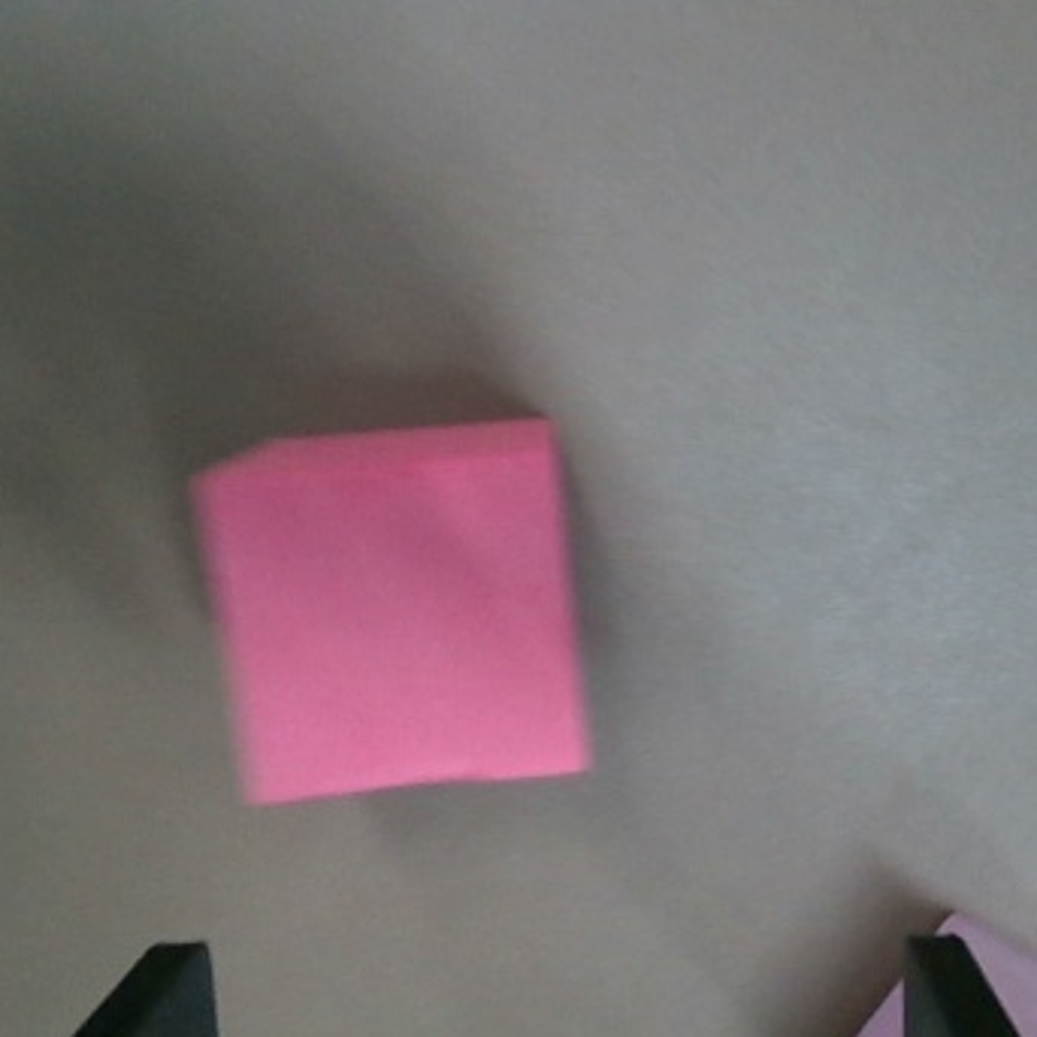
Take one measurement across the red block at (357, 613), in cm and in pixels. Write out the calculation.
Actual size ≈ 5.9 cm
Edges: (220, 627), (572, 592)
Size in the image = sqrt((572 - 220)^2 + (627 - 592)^2) = 354 px
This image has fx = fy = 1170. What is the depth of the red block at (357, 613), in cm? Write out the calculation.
Distance = focal length * actual size / size in the image = 1170 * 5.9 / 354 = 19.5 cm
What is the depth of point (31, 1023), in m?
0.271
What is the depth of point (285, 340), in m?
0.246
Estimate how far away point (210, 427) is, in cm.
24.8
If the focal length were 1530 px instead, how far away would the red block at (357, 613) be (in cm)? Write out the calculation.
Distance = focal length * actual size / size in the image = 1530 * 5.9 / 354 = 25.5 cm
